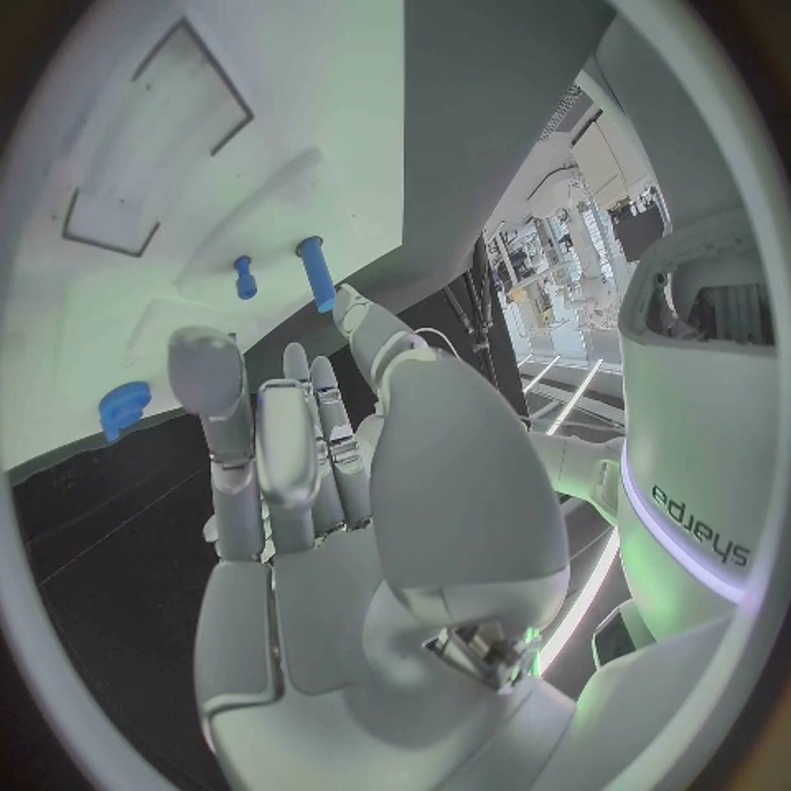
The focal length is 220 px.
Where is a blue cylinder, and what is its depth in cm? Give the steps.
Location: (320, 279)
Edge pixels: (307, 239), (326, 311)
Size in pixels = √((326 - 307)² + (311 - 239)²) = 74 px
Actual size ≈ 4.6 cm
Depth = focal length × actual size / size in pixels = 220 × 4.6 / 74 = 13.7 cm
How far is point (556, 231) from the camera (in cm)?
234.3
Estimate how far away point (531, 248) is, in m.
2.680
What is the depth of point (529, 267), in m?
2.757
